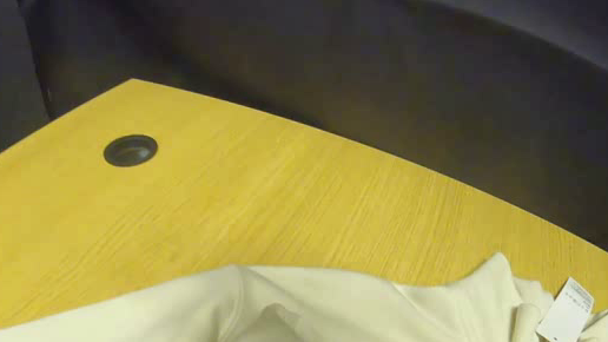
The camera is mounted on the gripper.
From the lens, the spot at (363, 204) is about 32.9cm away.
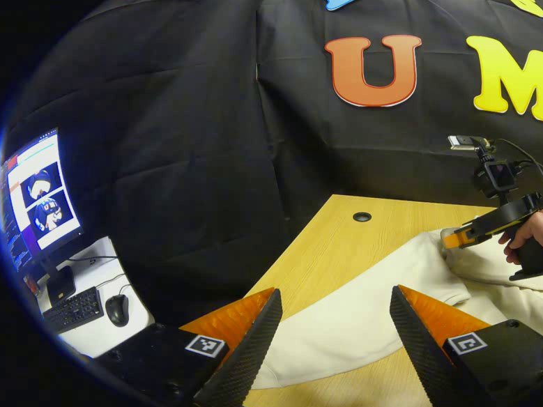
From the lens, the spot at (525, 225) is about 13.6cm away.
